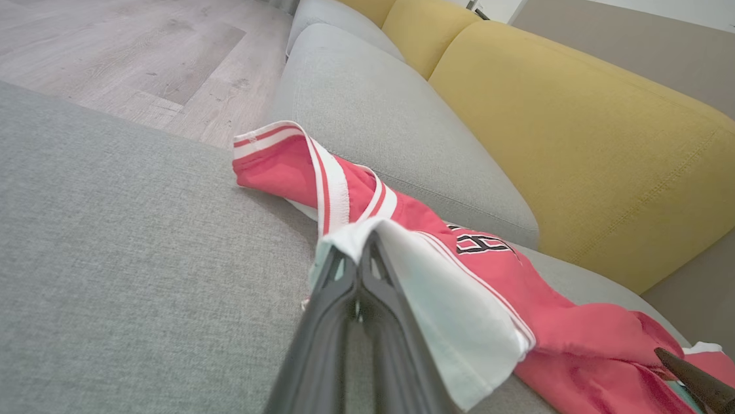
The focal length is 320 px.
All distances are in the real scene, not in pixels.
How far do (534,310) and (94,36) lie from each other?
1.492 meters

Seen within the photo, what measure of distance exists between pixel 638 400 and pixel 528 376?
0.094 m

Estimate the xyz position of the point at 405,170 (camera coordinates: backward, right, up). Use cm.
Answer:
(-52.0, 6.0, 5.9)

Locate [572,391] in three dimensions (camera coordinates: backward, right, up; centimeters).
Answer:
(-20.7, 13.4, -12.1)

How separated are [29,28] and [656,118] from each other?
5.457ft

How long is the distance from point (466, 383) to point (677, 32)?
1260 mm

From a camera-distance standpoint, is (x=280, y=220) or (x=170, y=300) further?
(x=280, y=220)

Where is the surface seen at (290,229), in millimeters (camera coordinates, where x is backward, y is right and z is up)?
(-230, -56, -17)

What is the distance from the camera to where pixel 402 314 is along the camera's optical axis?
71 millimetres

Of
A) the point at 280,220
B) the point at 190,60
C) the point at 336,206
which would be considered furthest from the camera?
the point at 190,60

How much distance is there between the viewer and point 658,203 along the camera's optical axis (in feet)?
1.905

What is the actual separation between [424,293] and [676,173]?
69.0 cm

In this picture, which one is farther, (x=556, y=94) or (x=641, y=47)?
(x=641, y=47)

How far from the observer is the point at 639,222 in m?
0.605

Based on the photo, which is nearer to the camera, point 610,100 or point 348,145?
point 348,145

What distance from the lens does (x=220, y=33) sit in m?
1.663

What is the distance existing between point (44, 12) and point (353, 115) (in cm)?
128.6

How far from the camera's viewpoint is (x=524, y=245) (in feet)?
2.048

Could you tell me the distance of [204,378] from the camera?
130mm

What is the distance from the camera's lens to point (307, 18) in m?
1.483

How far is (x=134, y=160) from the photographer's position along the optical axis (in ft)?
0.717

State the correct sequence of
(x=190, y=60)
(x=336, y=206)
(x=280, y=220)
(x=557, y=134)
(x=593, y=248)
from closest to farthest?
(x=336, y=206)
(x=280, y=220)
(x=593, y=248)
(x=557, y=134)
(x=190, y=60)

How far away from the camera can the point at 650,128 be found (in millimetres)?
605
